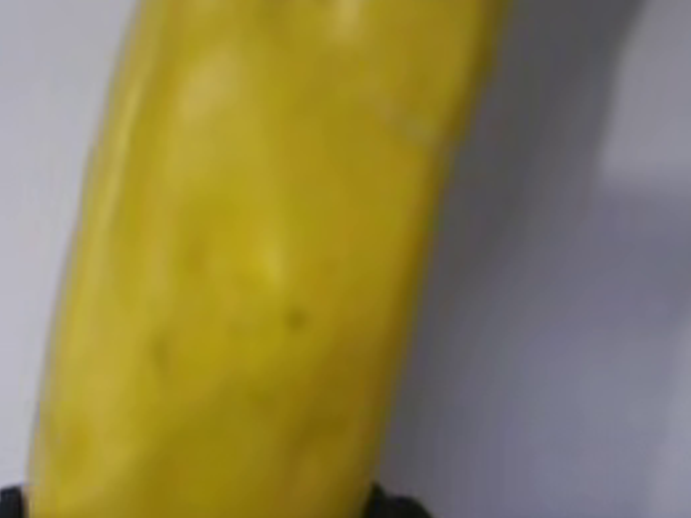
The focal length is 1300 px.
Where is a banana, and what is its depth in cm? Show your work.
Position in the image: (309, 46)
Endpoints: (58, 300), (393, 374)
Span in pixels = √((393 - 58)² + (374 - 300)²) = 343 px
True span ≈ 2.9 cm
Depth = focal length × true span / span in pixels = 1300 × 2.9 / 343 = 11.0 cm
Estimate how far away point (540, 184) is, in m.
0.151
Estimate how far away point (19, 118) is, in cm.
14.8
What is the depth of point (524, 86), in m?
0.149
